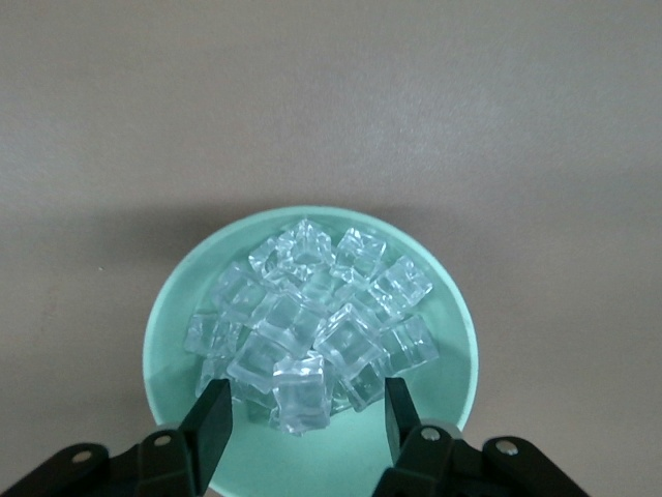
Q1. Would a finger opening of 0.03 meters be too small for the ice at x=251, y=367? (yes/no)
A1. no

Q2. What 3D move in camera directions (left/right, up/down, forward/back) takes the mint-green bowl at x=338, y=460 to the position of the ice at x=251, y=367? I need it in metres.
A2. left 0.040 meters, up 0.046 meters and back 0.006 meters

